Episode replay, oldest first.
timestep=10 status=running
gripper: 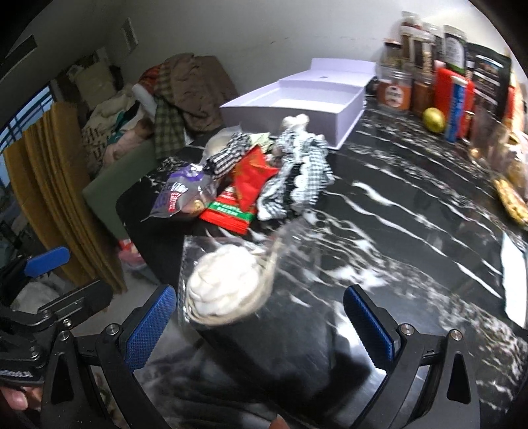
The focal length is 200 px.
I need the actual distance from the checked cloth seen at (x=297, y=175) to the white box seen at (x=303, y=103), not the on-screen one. approximately 35.6 cm
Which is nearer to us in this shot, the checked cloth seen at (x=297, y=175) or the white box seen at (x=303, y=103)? the checked cloth
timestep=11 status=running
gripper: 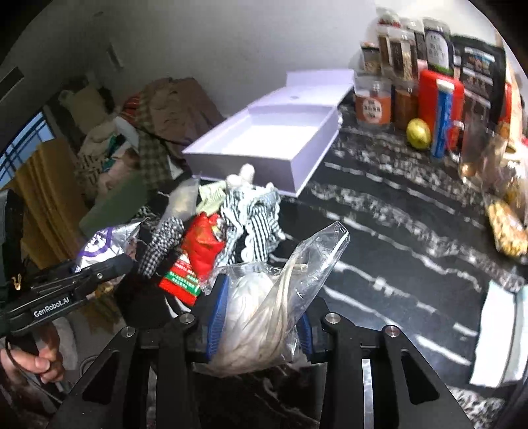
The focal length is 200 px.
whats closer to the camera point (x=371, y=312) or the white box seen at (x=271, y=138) point (x=371, y=312)
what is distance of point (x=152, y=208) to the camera approximately 34.9 cm
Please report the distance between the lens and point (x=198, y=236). approximately 20.5 cm
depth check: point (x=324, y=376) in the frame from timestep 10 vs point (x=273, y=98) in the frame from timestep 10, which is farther point (x=273, y=98) in the frame from timestep 10
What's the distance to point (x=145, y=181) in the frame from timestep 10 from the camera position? approximately 31.5 cm
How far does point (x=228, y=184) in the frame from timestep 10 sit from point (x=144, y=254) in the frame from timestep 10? approximately 13.6 cm
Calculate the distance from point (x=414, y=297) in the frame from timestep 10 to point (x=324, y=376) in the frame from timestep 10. approximately 9.4 cm
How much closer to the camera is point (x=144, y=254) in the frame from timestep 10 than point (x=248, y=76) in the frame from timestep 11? 47.3 cm
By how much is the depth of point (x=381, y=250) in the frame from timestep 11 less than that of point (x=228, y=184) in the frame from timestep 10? 6.9 cm
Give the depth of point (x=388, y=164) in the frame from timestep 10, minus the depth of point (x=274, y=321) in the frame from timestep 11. 14.2 cm
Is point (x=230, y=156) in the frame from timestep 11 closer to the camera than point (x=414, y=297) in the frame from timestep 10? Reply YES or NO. NO
